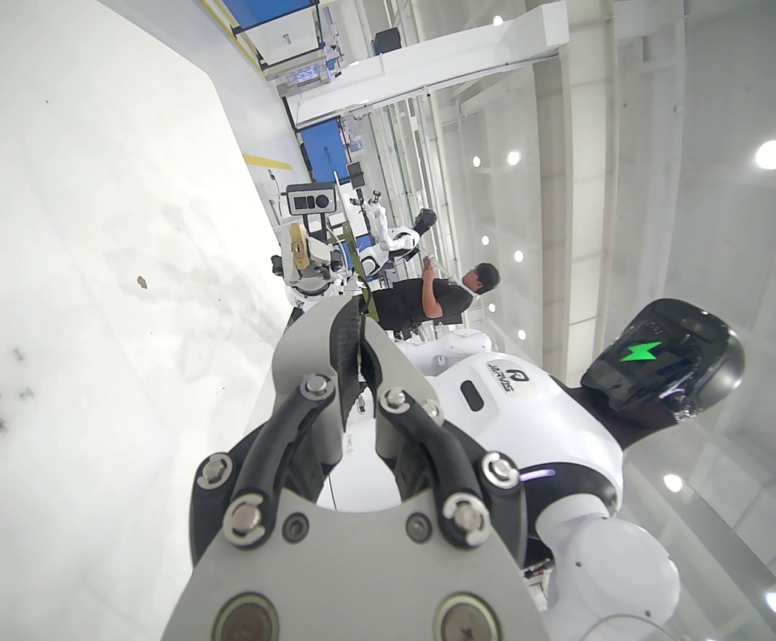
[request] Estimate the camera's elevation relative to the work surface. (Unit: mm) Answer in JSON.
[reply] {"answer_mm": 243}
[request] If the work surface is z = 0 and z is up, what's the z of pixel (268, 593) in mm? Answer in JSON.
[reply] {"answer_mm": 210}
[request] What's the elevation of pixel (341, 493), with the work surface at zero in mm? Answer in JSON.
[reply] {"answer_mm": 102}
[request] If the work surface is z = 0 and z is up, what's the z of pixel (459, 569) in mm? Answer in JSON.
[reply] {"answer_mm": 244}
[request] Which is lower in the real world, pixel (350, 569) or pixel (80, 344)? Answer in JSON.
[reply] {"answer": "pixel (80, 344)"}
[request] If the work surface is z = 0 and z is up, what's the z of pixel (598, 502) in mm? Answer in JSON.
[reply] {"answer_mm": 446}
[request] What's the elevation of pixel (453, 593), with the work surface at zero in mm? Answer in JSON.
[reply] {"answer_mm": 242}
